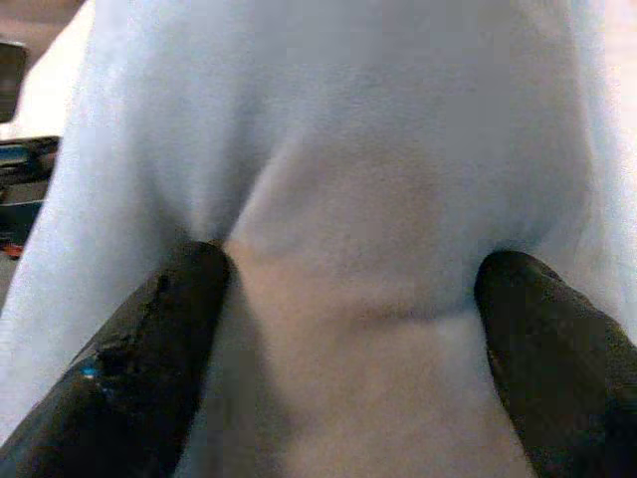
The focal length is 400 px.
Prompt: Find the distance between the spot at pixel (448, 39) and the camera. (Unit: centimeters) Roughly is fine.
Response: 8 cm.

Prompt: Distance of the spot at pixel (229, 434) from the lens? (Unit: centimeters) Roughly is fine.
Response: 8 cm.

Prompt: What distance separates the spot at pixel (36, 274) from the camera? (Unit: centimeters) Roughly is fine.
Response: 10 cm.

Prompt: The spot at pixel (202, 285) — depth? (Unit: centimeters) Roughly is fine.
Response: 9 cm.

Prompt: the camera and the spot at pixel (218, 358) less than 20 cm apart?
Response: Yes.

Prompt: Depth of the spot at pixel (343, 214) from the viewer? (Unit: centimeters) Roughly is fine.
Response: 9 cm.

